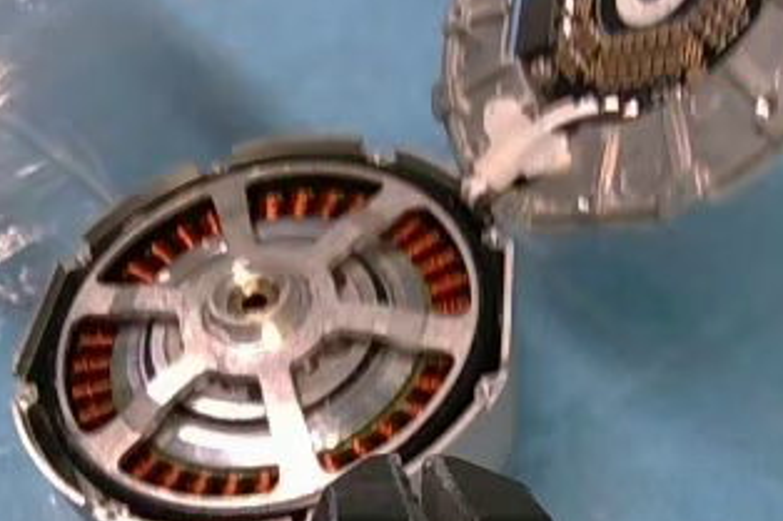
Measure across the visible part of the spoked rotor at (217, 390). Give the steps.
True span ~ 9.0 cm
Edge pixels: (56, 488), (491, 225)
Span in the image = sqrt((491 - 56)**2 + (488 - 225)**2) = 508 px
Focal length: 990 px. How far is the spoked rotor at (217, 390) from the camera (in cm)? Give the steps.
Distance = focal length * true span / span in the image = 990 * 9.0 / 508 = 17.5 cm
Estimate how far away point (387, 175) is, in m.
0.192
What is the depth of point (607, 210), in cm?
16.5
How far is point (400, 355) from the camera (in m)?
0.170
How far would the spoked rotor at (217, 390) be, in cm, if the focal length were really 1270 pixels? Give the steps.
Distance = focal length * true span / span in the image = 1270 * 9.0 / 508 = 22.5 cm
